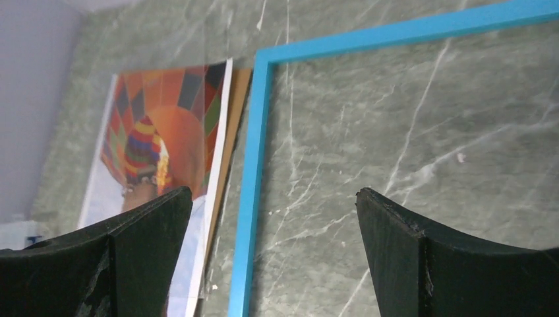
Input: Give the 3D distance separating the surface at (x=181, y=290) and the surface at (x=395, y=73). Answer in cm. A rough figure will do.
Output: about 38 centimetres
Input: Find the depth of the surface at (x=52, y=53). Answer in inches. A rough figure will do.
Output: about 25 inches
